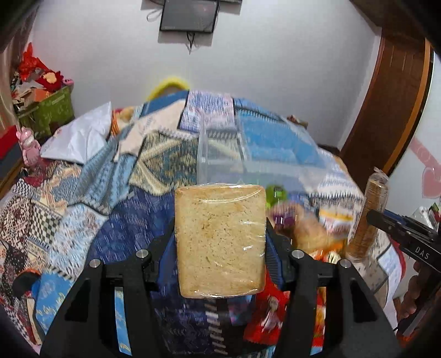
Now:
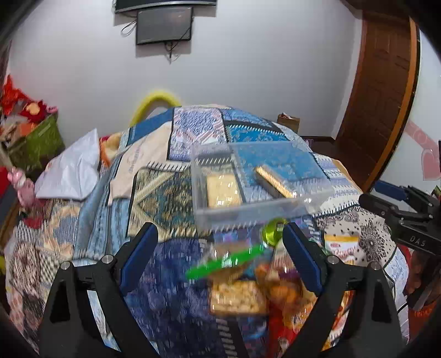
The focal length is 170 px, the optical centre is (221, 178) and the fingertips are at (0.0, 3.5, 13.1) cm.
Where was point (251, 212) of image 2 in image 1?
[250, 179]
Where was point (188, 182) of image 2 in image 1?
[194, 149]
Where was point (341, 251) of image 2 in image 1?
[335, 227]
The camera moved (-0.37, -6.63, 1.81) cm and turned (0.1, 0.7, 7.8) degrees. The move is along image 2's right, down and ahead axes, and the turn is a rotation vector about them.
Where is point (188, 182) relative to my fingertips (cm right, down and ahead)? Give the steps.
Match in image 1: (194, 149)
Lens distortion: small
With the camera's turn undone = (194, 149) rotated by (-0.1, -0.7, -7.8) degrees = (188, 153)
Disparity in y = 153 - 182 = -29 px
Pixels from centre = 153 - 178 = -25 px
Depth = (focal length * move down - pixels from centre * move ahead) / disparity = (170 * (-6.63) - (-25) * 1.81) / (-29) = (-1127.1 - (-45.25)) / (-29) = -1081.85 / (-29) = 37.3 cm
Right of the camera ~ -7.1 cm
Down from the camera ~ 1.0 cm
Offset = (right, down, depth) - fingertips = (-7.1, 1.0, 37.3) - (0.0, 3.5, 13.1) = (-7.1, -2.5, 24.2) cm
Would closing now pinch that exact spot? no
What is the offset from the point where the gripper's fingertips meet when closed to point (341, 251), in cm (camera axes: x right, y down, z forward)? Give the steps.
Match in image 1: (335, 227)
Lens distortion: too large to triangulate
Depth ~ 20.6 cm
Right of the camera ~ 19.8 cm
Down from the camera ~ 11.9 cm
Offset = (right, down, depth) - fingertips = (19.8, 11.9, 20.6) - (0.0, 3.5, 13.1) = (19.8, 8.4, 7.5) cm
Would closing now pinch that exact spot? no
